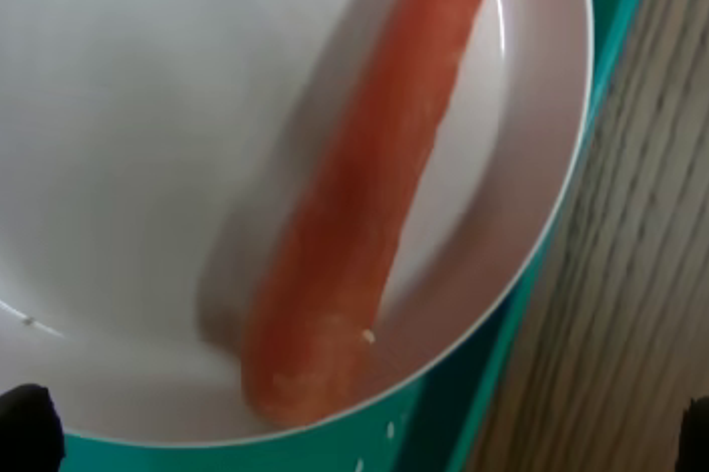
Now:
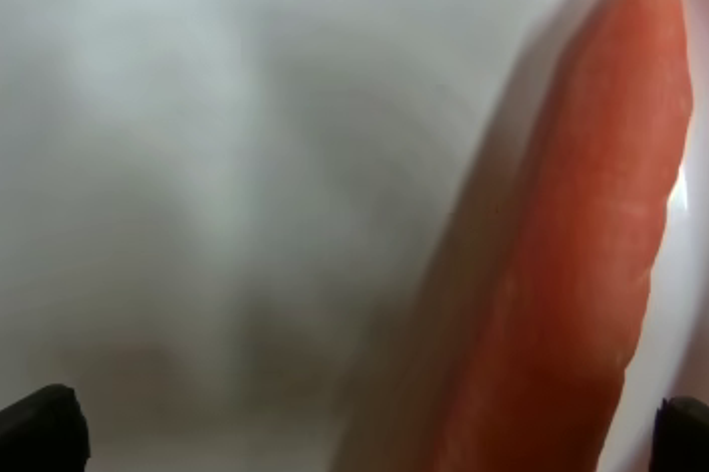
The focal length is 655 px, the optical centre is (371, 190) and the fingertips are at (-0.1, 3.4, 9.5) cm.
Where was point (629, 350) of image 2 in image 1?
[440, 108]
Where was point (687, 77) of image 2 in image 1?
out of view
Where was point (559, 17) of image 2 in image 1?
out of view
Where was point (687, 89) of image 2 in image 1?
out of view
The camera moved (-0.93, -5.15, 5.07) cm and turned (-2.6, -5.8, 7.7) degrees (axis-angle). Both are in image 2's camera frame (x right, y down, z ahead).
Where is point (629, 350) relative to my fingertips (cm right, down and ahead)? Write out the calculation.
Match in image 1: (440, 108)
Lens distortion: small
Without the rotation = (440, 108) rotated by (2.6, 5.8, -7.7) degrees = (495, 63)
Disparity in y = 63 - 350 = -287 px
Pixels from centre = 63 - 190 = -127 px
Depth = (focal length × move down - pixels from centre × move ahead) / disparity = (655 × (-5.15) - (-127) × 5.07) / (-287) = (-3373.25 - (-643.89)) / (-287) = -2729.36 / (-287) = 9.5 cm
Right of the camera = (x - centre x) × depth / focal length = (629 - 371) × 9.5 / 655 = 3.7 cm
Down from the camera = (y - centre y) × depth / focal length = (350 - 190) × 9.5 / 655 = 2.3 cm
Offset = (right, down, depth) - fingertips = (3.7, 2.3, 9.5) - (-0.1, 3.4, 9.5) = (3.8, -1.1, 0.0) cm
Would closing now pinch that exact spot? maybe
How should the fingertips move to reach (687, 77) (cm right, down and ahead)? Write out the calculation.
Match in image 1: out of view, so can't triangulate
Depth by eye ≈ 9.0 cm
Right of the camera = (x - centre x) × depth / focal length = (687 - 371) × 9.0 / 655 = 4.3 cm
Down from the camera = (y - centre y) × depth / focal length = (77 - 190) × 9.0 / 655 = -1.6 cm
Offset = (right, down, depth) - fingertips = (4.3, -1.6, 9.0) - (-0.1, 3.4, 9.5) = (4.4, -5.0, -0.5) cm
Would closing now pinch that exact spot? no
